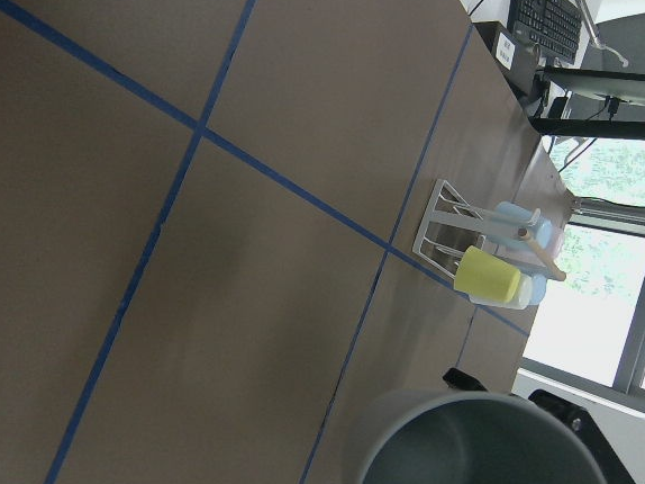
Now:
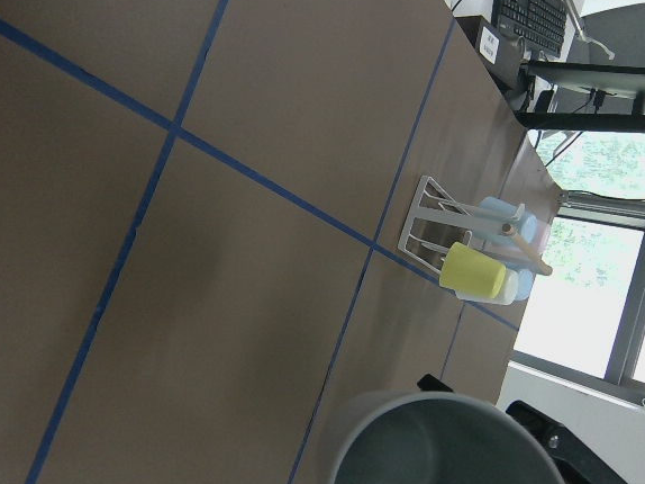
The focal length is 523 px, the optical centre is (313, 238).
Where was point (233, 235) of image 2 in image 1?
[253, 235]
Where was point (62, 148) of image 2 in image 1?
[92, 145]
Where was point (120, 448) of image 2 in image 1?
[140, 443]
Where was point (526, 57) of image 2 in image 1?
[541, 64]
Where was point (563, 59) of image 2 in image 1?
[577, 65]
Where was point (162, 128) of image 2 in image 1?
[188, 128]
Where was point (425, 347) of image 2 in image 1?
[436, 350]
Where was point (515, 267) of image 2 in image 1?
[529, 272]
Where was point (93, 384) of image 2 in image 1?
[116, 378]
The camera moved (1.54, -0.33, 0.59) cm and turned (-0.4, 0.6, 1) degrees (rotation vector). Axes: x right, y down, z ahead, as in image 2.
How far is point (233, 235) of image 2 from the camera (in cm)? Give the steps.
Same point in image 1: (253, 235)
Lens distortion: small
With the camera's turn undone = (253, 235) rotated by (0.4, -0.6, -1) degrees = (247, 232)
Parallax in x = 247 - 233 = 14 px
Pixels from centre = 247 - 313 = -66 px
Depth = (focal length × move right - pixels from centre × move ahead) / parallax = (523 × 1.54 - (-66) × 0.59) / 14 = (805.42 - (-38.94)) / 14 = 844.36 / 14 = 60.3 cm
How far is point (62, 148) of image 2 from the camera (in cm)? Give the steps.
Same point in image 1: (92, 145)
Lens distortion: small
With the camera's turn undone = (92, 145) rotated by (0.4, -0.6, -1) degrees = (84, 145)
Parallax in x = 84 - 62 = 22 px
Pixels from centre = 84 - 313 = -229 px
Depth = (focal length × move right - pixels from centre × move ahead) / parallax = (523 × 1.54 - (-229) × 0.59) / 22 = (805.42 - (-135.11)) / 22 = 940.53 / 22 = 42.8 cm
